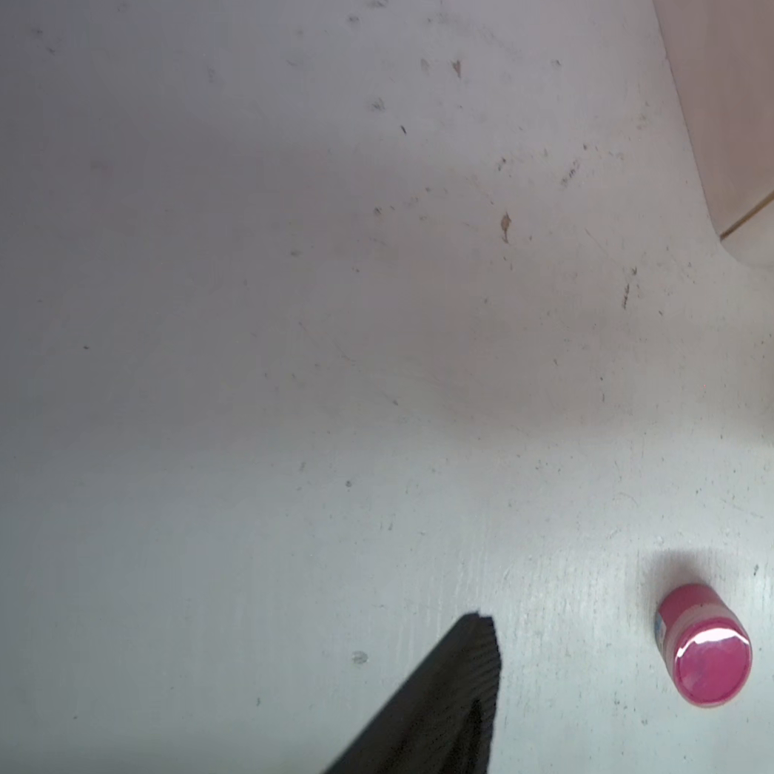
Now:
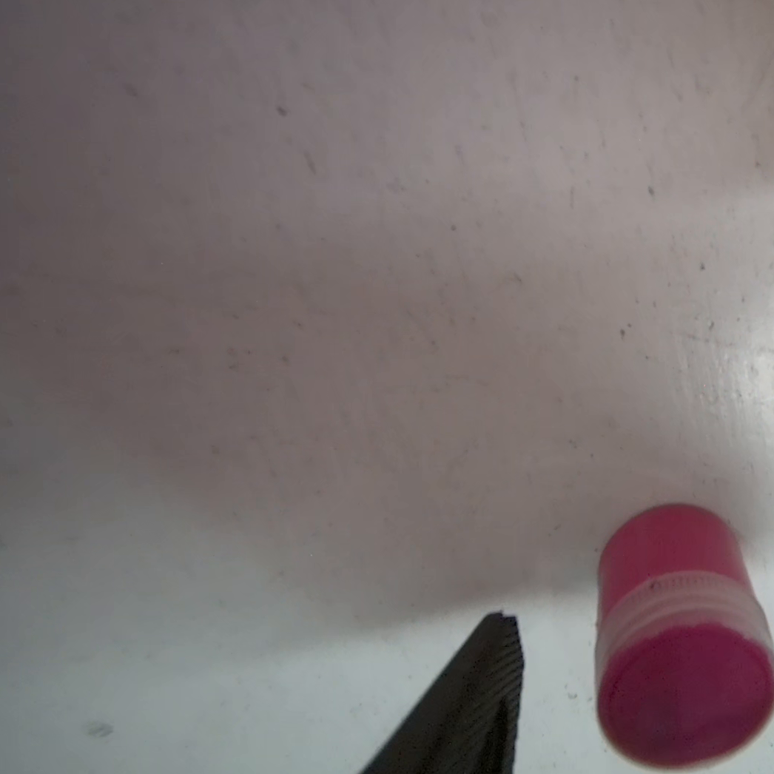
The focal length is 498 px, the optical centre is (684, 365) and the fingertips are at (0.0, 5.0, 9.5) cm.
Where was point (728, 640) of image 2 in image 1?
[733, 638]
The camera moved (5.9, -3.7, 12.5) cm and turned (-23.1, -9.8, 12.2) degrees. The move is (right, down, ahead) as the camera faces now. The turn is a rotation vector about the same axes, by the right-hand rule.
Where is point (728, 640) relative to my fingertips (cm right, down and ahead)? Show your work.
Same point in image 1: (733, 638)
Lens distortion: small
With the camera's turn undone = (733, 638) rotated by (23.1, 9.8, -12.2) degrees = (843, 397)
Shift in y = 397 - 640 = -243 px
Pixels from centre = 397 - 365 = 32 px
Depth = (focal length * move down - pixels from centre * move ahead) / shift = (498 * (-3.7) - 32 * 12.5) / (-243) = (-1842.6 - 400) / (-243) = -2242.6 / (-243) = 9.2 cm
Right of the camera ~ 0.8 cm
Down from the camera ~ 4.8 cm
From the fingertips = (right, down, depth) - fingertips = (0.8, 4.8, 9.2) - (0.0, 5.0, 9.5) = (0.8, -0.2, -0.3) cm
Is that point where the fingertips would close? yes
